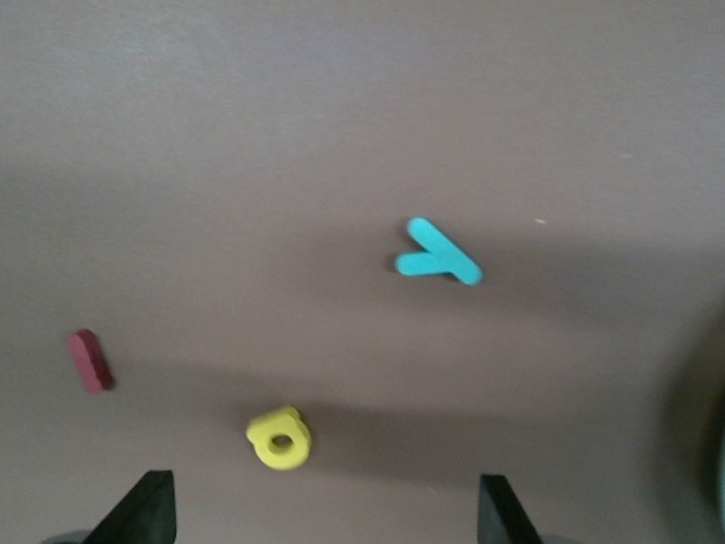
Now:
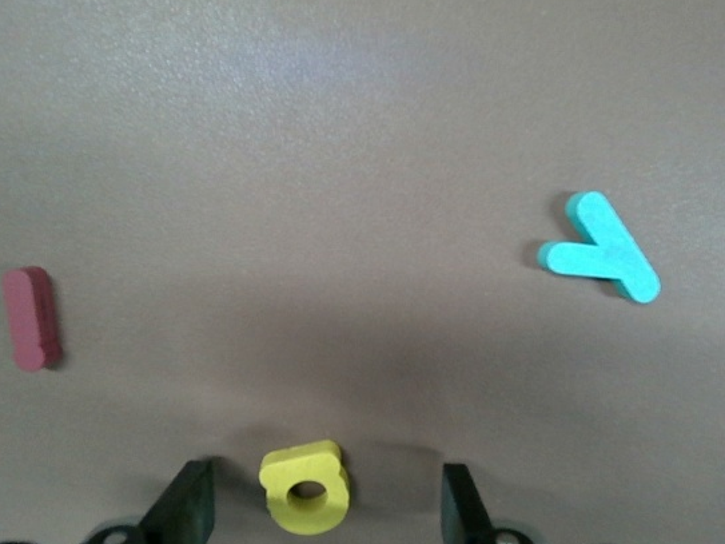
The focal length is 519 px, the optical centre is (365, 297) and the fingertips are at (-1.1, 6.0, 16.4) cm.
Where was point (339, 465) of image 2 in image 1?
[298, 422]
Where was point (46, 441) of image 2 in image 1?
[114, 435]
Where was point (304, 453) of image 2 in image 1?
[273, 417]
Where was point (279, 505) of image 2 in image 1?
[264, 453]
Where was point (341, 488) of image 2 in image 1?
[301, 437]
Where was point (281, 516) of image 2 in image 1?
[267, 460]
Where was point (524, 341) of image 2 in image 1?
[398, 323]
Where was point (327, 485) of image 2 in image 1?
[292, 436]
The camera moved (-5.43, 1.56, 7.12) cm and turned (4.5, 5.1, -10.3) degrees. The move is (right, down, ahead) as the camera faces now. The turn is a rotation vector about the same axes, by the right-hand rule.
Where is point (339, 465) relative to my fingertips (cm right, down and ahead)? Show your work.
In image 1: (298, 422)
Lens distortion: small
Without the rotation = (298, 422) rotated by (-4.5, -5.1, 10.3) degrees = (223, 450)
Disparity in x = 223 - 339 = -116 px
Pixels from centre = 223 - 365 = -142 px
Depth = (focal length * move right - pixels from centre * move ahead) / disparity = (519 * (-5.43) - (-142) * 7.12) / (-116) = (-2818.17 - (-1011.04)) / (-116) = -1807.13 / (-116) = 15.6 cm
Right of the camera = (x - centre x) * depth / focal length = (339 - 365) * 15.6 / 519 = -0.8 cm
Down from the camera = (y - centre y) * depth / focal length = (465 - 297) * 15.6 / 519 = 5.0 cm
Offset = (right, down, depth) - fingertips = (-0.8, 5.0, 15.6) - (-1.1, 6.0, 16.4) = (0.3, -1.0, -0.8) cm
Would the fingertips close on that exact spot? yes
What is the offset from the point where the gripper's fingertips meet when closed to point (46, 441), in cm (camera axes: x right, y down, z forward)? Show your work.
In image 1: (114, 435)
Lens distortion: small
Without the rotation = (114, 435) rotated by (-4.5, -5.1, 10.3) degrees = (22, 432)
Disparity in x = 22 - 46 = -24 px
Pixels from centre = 22 - 365 = -343 px
Depth = (focal length * move right - pixels from centre * move ahead) / disparity = (519 * (-5.43) - (-343) * 7.12) / (-24) = (-2818.17 - (-2442.16)) / (-24) = -376.01 / (-24) = 15.7 cm
Right of the camera = (x - centre x) * depth / focal length = (46 - 365) * 15.7 / 519 = -9.6 cm
Down from the camera = (y - centre y) * depth / focal length = (441 - 297) * 15.7 / 519 = 4.4 cm
Offset = (right, down, depth) - fingertips = (-9.6, 4.4, 15.7) - (-1.1, 6.0, 16.4) = (-8.5, -1.6, -0.7) cm
Would the fingertips close on that exact spot? no
